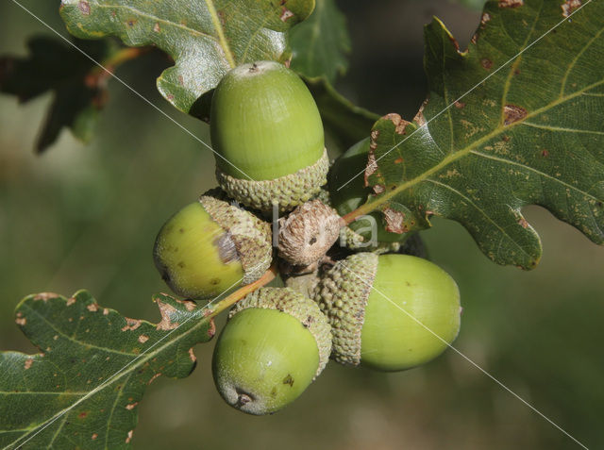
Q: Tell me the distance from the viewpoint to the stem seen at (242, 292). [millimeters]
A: The camera is separated from the stem seen at (242, 292) by 144 mm.
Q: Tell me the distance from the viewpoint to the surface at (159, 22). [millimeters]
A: The camera is separated from the surface at (159, 22) by 145 mm.
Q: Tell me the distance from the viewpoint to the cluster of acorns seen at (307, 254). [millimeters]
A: The camera is separated from the cluster of acorns seen at (307, 254) by 140 mm.
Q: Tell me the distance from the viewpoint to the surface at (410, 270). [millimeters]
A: The camera is separated from the surface at (410, 270) by 146 mm.
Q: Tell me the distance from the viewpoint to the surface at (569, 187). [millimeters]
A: The camera is separated from the surface at (569, 187) by 134 mm.
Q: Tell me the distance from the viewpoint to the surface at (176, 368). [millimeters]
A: The camera is separated from the surface at (176, 368) by 144 mm.
